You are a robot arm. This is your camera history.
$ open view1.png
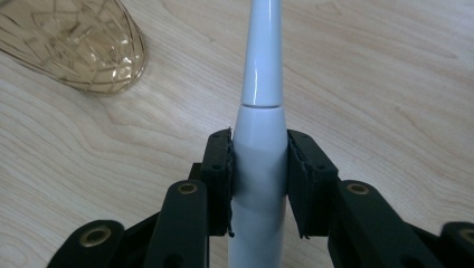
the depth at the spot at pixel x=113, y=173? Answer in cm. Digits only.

18.5

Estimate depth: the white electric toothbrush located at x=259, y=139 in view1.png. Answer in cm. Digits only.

8.8

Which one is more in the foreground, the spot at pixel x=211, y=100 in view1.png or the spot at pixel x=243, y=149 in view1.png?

spot at pixel x=243, y=149 in view1.png

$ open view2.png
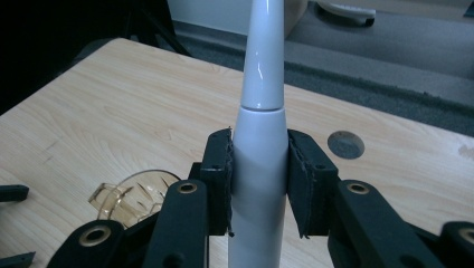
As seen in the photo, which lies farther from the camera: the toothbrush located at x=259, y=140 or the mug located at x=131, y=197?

mug

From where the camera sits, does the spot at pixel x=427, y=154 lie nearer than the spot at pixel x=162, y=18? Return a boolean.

true

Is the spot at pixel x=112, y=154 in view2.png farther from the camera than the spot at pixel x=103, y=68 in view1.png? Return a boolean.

true

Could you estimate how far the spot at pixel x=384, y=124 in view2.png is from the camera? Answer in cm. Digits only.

35.3

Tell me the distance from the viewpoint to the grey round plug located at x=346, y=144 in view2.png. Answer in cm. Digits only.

33.9

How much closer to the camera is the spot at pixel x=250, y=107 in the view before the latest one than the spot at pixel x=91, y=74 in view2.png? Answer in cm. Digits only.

39.7

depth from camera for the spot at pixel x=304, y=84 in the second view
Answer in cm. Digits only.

127.9

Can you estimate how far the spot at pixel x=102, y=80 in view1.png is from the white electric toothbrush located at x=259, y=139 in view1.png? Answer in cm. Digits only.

14.2

